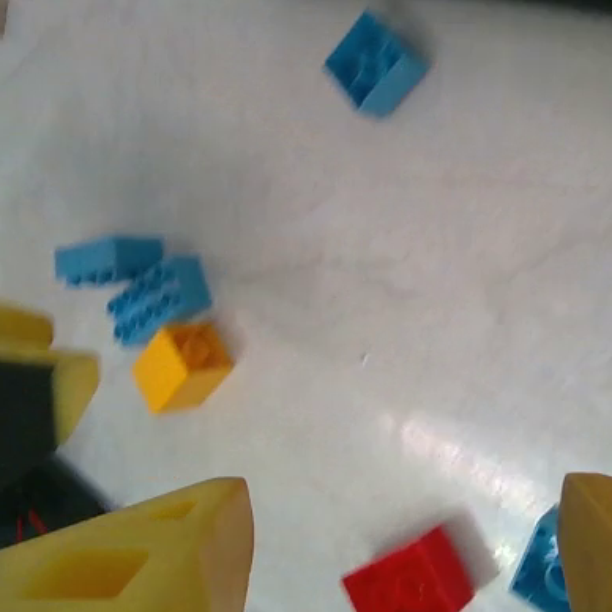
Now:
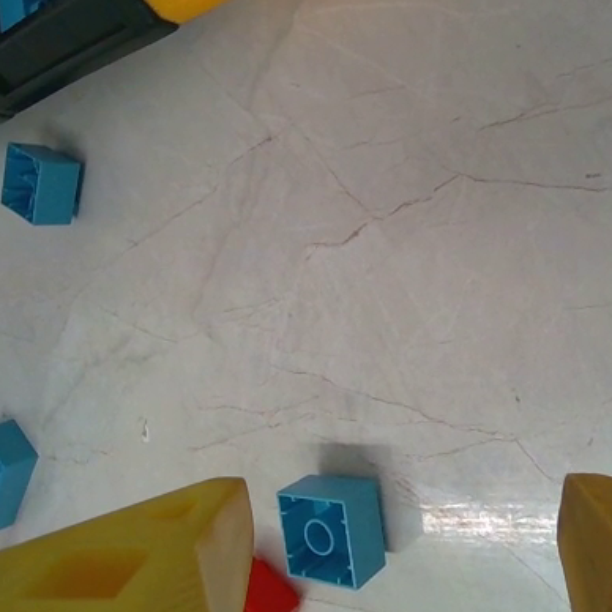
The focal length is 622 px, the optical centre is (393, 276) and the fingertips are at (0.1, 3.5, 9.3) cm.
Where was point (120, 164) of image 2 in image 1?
[474, 94]
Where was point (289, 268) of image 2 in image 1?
out of view
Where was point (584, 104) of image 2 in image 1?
out of view
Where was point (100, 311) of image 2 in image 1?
[367, 219]
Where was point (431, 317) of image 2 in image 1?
out of view
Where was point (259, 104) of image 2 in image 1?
out of view
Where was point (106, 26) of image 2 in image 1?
out of view
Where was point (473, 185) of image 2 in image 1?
out of view
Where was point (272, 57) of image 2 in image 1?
out of view
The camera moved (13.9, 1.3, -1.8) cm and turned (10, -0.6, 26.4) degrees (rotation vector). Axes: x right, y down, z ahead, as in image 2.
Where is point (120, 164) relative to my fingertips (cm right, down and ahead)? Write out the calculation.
Match in image 1: (474, 94)
Lens distortion: small
With the camera's turn undone = (474, 94) rotated by (-10, 0.6, -26.4) degrees = (415, 186)
Disparity in x = 415 - 120 = 295 px
Pixels from centre = 415 - 393 = 22 px
Depth = (focal length · move right - pixels from centre · move ahead) / disparity = (622 · 13.9 - 22 · (-1.8)) / 295 = (8645.8 - (-39.6)) / 295 = 8685.4 / 295 = 29.4 cm
Right of the camera = (x - centre x) · depth / focal length = (120 - 393) · 29.4 / 622 = -12.9 cm
Down from the camera = (y - centre y) · depth / focal length = (164 - 276) · 29.4 / 622 = -5.3 cm
From the fingertips = (right, down, depth) - fingertips = (-12.9, -5.3, 29.4) - (0.1, 3.5, 9.3) = (-13.0, -8.8, 20.1) cm
Would closing now pinch that exact spot? no
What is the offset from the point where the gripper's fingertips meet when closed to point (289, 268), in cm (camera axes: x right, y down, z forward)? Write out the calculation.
Match in image 1: out of view, so can't triangulate
Depth by eye ≈ 24.1 cm
Right of the camera = (x - centre x) · depth / focal length = (289 - 393) · 24.1 / 622 = -4.0 cm
Down from the camera = (y - centre y) · depth / focal length = (268 - 276) · 24.1 / 622 = -0.3 cm
From the fingertips = (right, down, depth) - fingertips = (-4.0, -0.3, 24.1) - (0.1, 3.5, 9.3) = (-4.1, -3.8, 14.8) cm
Would closing now pinch that exact spot? no
